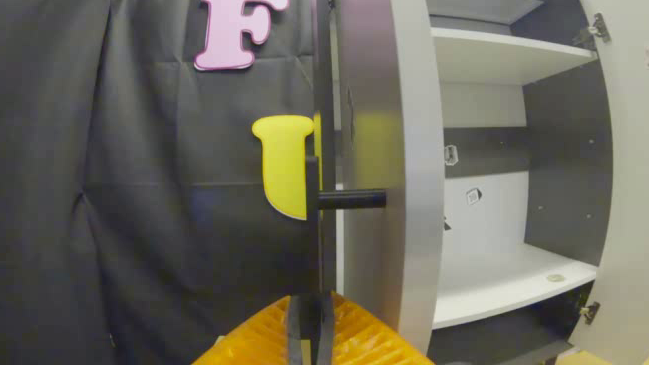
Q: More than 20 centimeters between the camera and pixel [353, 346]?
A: no
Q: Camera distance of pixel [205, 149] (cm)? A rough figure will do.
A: approx. 81 centimeters
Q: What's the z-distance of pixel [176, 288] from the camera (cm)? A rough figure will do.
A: approx. 81 centimeters
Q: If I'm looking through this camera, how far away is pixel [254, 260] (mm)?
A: approx. 834 millimeters
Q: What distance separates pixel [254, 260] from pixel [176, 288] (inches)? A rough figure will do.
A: approx. 10 inches
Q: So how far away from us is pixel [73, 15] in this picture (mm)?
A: approx. 600 millimeters
